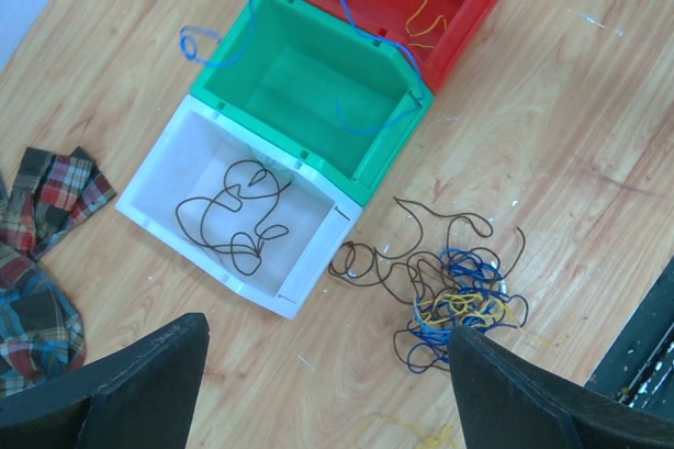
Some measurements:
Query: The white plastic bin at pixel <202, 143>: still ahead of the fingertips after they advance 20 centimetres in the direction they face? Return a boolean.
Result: True
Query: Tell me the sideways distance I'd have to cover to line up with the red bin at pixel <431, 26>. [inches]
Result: My estimate is 3.7 inches right.
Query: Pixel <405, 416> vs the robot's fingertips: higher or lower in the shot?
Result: Pixel <405, 416> is lower in the shot.
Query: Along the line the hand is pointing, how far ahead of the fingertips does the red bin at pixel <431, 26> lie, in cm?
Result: Still 39.9 centimetres.
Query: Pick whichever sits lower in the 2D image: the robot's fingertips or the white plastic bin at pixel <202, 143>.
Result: The robot's fingertips are lower in the 2D image.
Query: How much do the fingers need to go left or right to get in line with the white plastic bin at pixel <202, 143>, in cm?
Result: Around 12.7 centimetres left.
